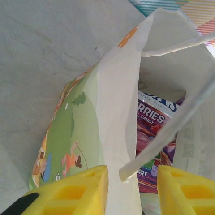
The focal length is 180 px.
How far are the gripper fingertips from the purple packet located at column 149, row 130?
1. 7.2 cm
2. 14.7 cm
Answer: 2
